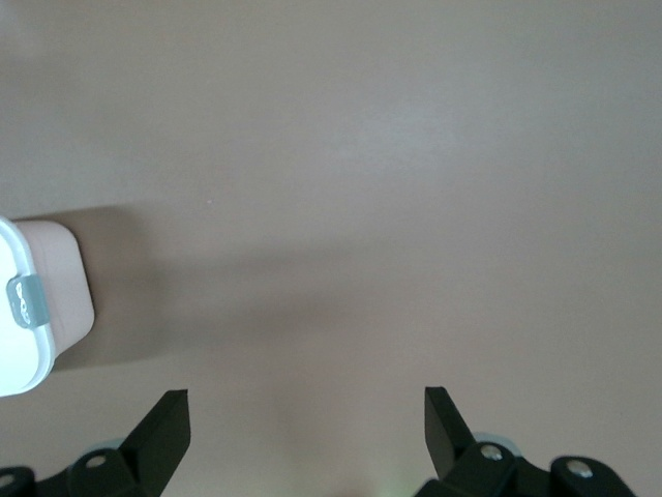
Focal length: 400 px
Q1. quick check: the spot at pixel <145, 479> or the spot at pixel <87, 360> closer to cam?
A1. spot at pixel <145, 479>

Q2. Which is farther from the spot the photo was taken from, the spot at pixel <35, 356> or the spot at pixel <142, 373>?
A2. spot at pixel <142, 373>

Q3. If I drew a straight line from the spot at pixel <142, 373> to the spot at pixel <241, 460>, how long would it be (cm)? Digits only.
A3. 22.3

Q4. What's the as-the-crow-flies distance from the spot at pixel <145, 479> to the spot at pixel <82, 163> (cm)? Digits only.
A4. 62.1

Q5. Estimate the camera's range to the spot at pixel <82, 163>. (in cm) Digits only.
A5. 60.7

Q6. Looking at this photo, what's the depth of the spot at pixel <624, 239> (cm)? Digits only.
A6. 59.5

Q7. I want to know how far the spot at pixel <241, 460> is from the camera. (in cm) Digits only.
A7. 67.9

